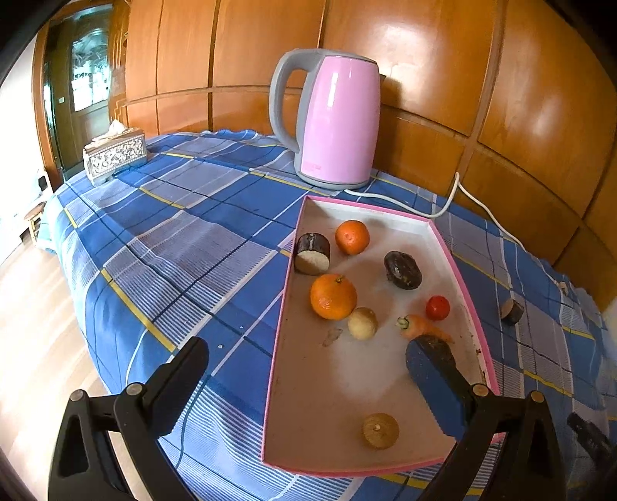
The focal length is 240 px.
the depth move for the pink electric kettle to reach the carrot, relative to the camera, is closer
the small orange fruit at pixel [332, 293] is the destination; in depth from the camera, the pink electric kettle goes closer
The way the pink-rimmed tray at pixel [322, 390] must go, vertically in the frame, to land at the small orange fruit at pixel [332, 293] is up.
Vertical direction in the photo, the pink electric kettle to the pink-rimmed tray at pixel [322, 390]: down.
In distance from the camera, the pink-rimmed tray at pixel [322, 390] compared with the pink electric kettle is closer.
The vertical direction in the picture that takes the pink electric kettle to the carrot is down.
